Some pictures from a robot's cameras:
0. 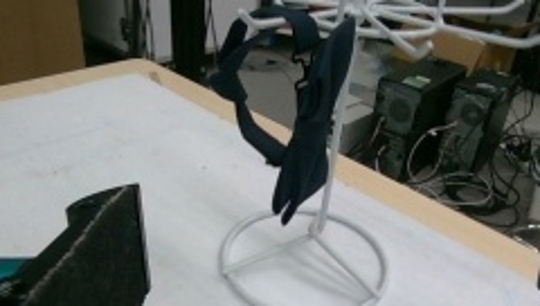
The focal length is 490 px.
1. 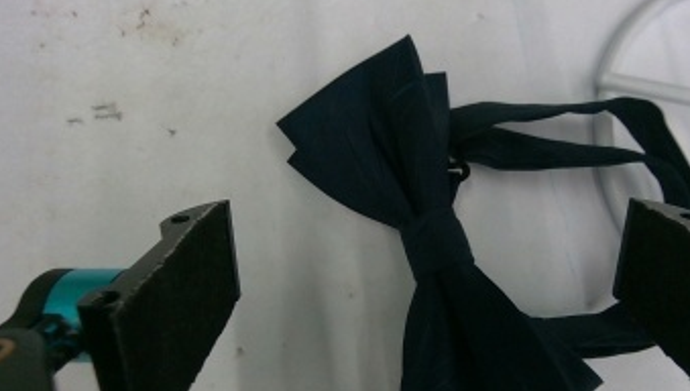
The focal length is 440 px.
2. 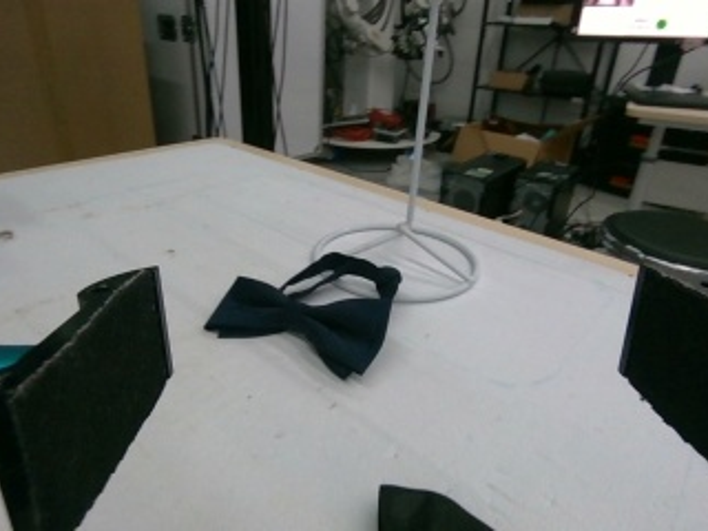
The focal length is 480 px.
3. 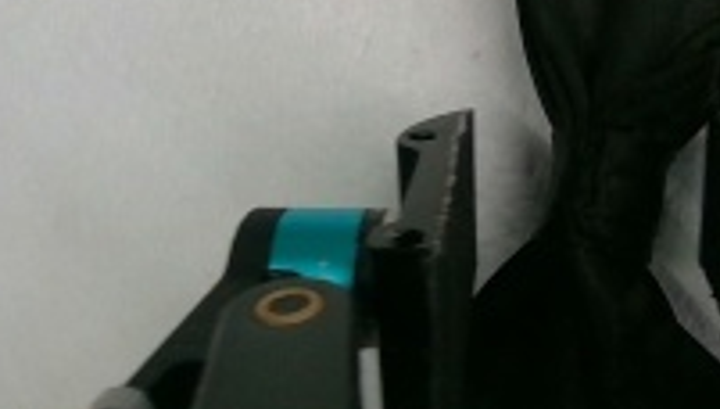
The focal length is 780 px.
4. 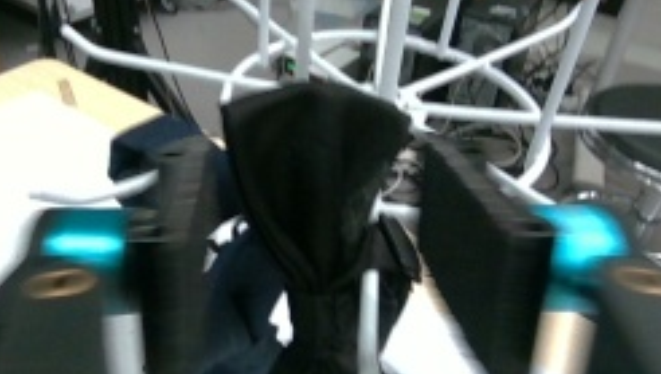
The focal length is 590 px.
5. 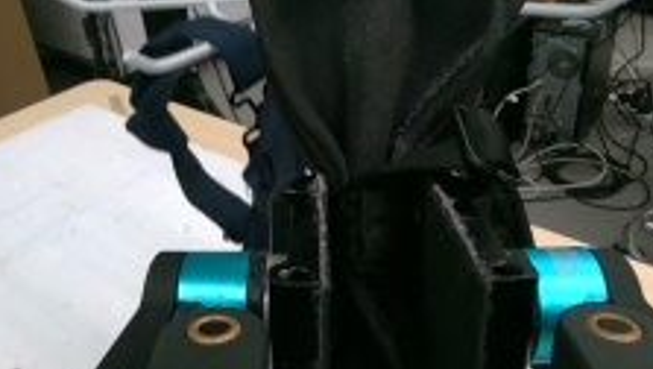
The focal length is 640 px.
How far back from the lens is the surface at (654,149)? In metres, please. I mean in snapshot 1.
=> Approx. 0.11 metres.
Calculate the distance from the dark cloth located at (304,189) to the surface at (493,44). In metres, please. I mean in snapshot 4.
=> Approx. 1.64 metres.
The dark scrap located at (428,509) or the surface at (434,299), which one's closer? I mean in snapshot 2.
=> The dark scrap located at (428,509).
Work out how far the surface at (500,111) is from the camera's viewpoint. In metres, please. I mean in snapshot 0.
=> Approx. 1.74 metres.
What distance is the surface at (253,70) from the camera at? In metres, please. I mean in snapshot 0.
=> Approx. 2.77 metres.
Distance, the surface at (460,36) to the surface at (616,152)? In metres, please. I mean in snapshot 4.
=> Approx. 0.74 metres.
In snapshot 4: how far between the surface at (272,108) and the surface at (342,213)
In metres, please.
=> Approx. 0.02 metres.
